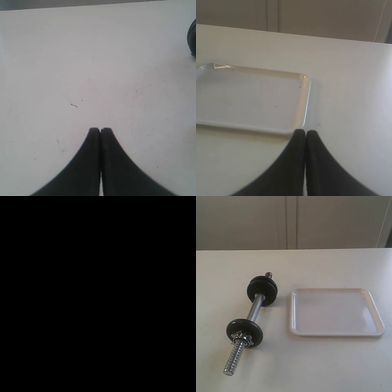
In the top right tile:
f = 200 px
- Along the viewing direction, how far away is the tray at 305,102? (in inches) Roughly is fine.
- 16 inches
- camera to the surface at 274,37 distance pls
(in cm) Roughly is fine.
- 71 centimeters
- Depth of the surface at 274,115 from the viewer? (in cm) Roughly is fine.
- 38 centimeters
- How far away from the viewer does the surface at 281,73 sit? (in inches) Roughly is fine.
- 20 inches
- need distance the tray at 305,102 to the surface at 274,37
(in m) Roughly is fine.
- 0.38 meters
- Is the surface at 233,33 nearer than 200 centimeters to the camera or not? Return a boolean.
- true
